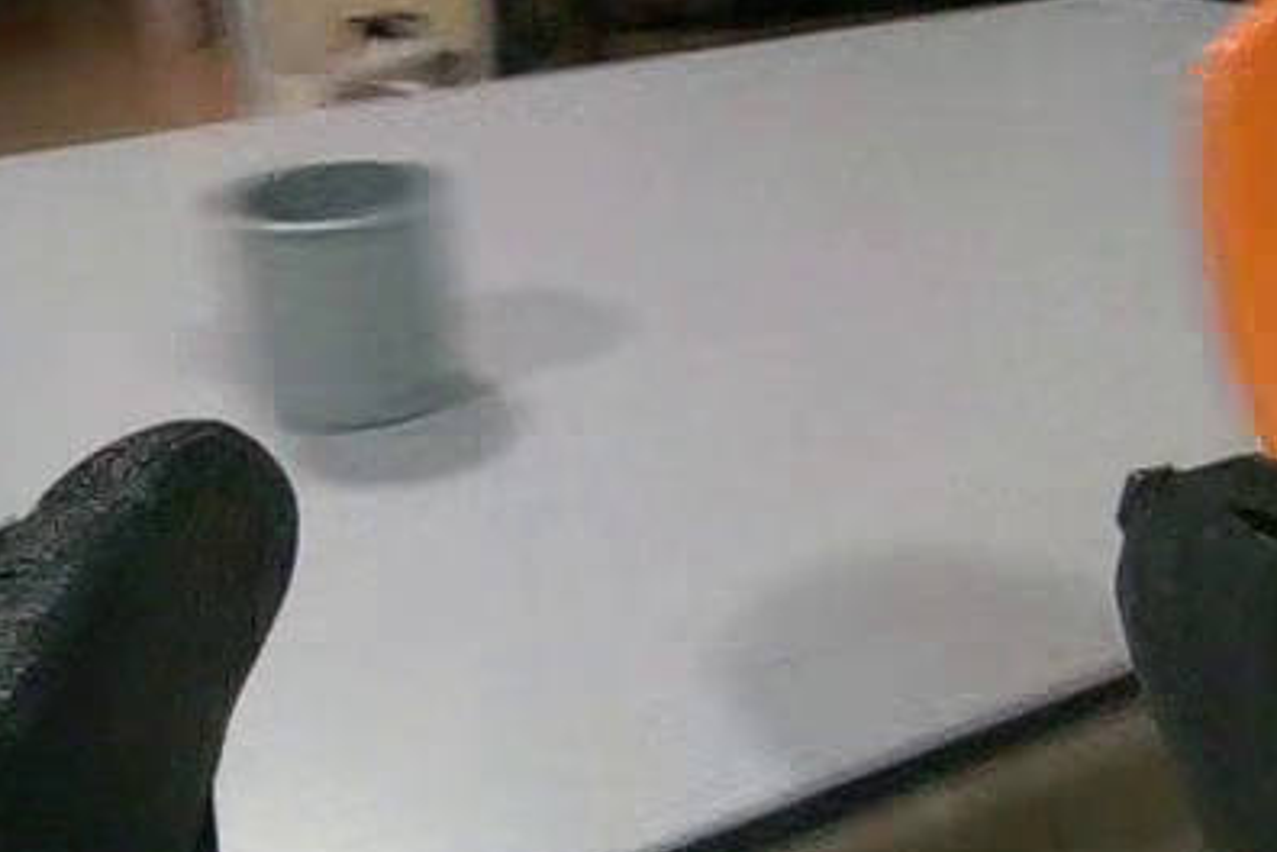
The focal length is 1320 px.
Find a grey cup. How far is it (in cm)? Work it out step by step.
Location: (349, 288)
Edge pixels: (253, 307), (448, 280)
Span in pixels = √((448 − 253)² + (307 − 280)²) = 197 px
Real span ≈ 6.4 cm
Depth = focal length × real span / span in pixels = 1320 × 6.4 / 197 = 42.9 cm
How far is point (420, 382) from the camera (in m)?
0.444
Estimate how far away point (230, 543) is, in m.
0.093
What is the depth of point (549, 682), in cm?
32.2
